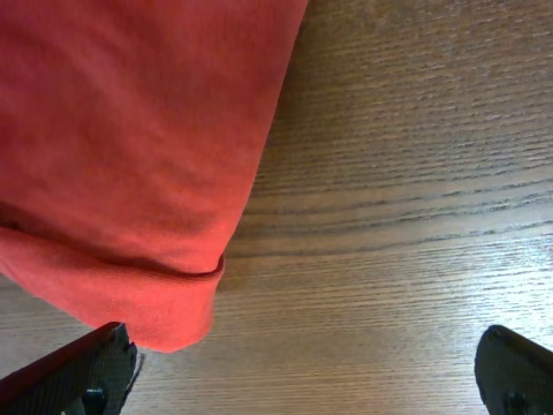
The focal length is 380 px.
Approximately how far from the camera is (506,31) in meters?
0.125

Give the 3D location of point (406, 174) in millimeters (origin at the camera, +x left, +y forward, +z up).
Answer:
(-53, 148, 13)

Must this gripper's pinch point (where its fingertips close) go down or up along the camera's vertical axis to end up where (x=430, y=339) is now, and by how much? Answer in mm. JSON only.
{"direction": "down", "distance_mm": 28}

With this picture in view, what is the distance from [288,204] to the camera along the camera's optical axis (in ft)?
0.527

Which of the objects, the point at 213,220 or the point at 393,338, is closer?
the point at 213,220

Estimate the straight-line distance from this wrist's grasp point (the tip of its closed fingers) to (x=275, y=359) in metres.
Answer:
0.104

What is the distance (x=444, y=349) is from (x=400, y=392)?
0.033 meters

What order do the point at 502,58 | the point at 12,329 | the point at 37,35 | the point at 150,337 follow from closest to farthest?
the point at 502,58
the point at 37,35
the point at 150,337
the point at 12,329

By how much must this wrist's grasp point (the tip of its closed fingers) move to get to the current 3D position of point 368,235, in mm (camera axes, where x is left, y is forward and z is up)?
(-33, 65, 22)

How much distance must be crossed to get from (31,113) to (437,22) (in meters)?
0.162

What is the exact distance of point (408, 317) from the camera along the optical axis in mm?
169

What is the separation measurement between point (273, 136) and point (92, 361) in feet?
0.332

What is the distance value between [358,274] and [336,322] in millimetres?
27

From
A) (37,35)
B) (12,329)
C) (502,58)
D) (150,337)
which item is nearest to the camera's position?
(502,58)

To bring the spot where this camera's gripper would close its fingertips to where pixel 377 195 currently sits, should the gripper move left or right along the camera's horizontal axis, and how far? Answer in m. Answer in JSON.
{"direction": "right", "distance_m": 0.035}

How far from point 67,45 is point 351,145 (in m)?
0.116

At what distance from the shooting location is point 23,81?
0.511ft

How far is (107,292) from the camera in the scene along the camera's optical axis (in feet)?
0.541

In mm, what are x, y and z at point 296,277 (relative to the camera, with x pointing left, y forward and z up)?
(-10, 172, -32)

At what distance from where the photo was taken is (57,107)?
0.156 metres

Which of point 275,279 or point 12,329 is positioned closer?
point 275,279

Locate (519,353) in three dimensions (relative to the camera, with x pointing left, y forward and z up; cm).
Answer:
(-5.1, 7.5, -3.1)

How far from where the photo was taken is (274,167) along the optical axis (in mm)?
156

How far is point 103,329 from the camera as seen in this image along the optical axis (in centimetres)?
8.9

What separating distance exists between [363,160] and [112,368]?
11.1cm

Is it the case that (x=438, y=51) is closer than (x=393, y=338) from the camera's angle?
Yes

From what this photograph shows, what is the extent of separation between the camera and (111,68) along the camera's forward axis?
0.146 m
